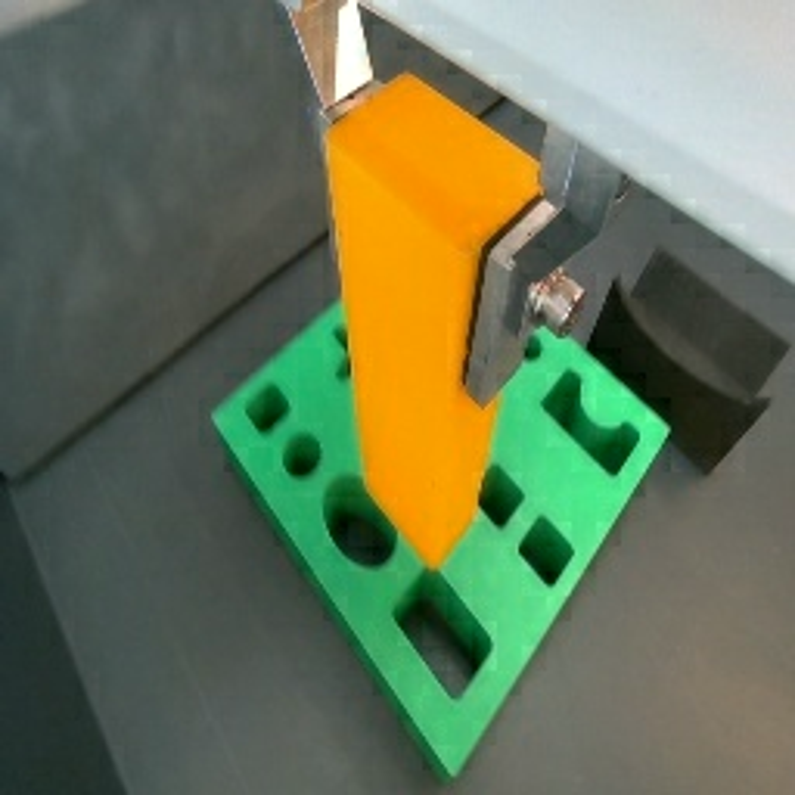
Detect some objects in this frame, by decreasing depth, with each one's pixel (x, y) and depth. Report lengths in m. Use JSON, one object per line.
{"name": "black curved block", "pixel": [697, 358], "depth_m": 0.422}
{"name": "green shape sorting board", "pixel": [572, 445], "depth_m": 0.331}

